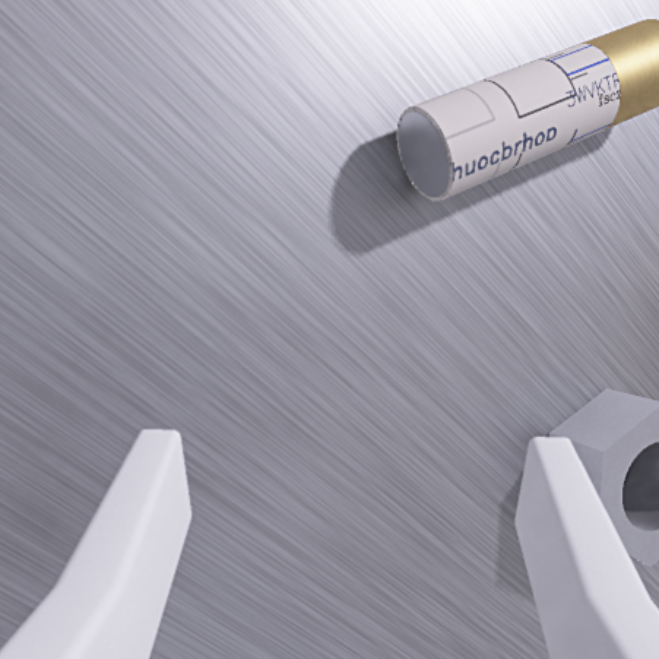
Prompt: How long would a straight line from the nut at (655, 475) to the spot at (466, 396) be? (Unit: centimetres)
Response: 6.4 cm

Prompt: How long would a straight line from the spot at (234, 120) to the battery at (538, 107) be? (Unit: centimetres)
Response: 6.5 cm

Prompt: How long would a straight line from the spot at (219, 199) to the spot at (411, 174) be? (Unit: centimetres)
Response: 4.4 cm

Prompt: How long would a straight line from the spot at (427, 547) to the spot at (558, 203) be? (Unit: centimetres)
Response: 9.5 cm

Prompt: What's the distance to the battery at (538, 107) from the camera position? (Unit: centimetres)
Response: 15.1 cm

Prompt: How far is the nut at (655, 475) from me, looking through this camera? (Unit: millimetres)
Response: 193 mm

